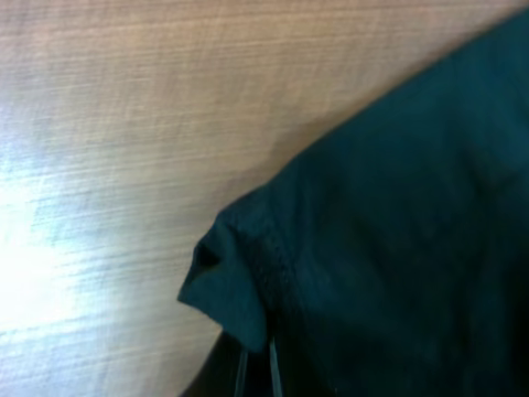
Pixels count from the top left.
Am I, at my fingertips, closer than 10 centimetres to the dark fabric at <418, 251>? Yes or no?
Yes
